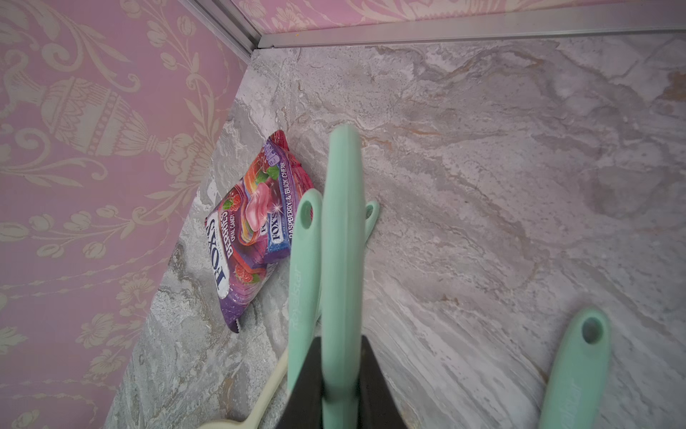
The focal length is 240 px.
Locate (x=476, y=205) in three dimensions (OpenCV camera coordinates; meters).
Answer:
(0.097, -0.003, 0.171)

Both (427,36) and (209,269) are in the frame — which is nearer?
(427,36)

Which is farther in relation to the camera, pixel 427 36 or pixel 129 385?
pixel 129 385

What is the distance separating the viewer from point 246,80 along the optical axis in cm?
34.7

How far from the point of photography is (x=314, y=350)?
8.3cm

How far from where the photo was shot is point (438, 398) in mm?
158

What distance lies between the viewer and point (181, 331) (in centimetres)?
30.0

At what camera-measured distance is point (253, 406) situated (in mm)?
227

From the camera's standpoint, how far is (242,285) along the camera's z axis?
0.216 meters

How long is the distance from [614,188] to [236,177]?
0.342m

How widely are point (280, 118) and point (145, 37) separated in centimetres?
20.9

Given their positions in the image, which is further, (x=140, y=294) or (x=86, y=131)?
(x=140, y=294)

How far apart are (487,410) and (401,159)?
17.0cm

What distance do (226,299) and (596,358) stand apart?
0.262 metres

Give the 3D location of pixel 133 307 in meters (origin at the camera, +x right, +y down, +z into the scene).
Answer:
(-0.341, 0.150, 0.395)

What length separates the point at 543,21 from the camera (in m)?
0.178

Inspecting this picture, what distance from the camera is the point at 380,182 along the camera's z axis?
0.692 feet

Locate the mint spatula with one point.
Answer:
[342, 237]
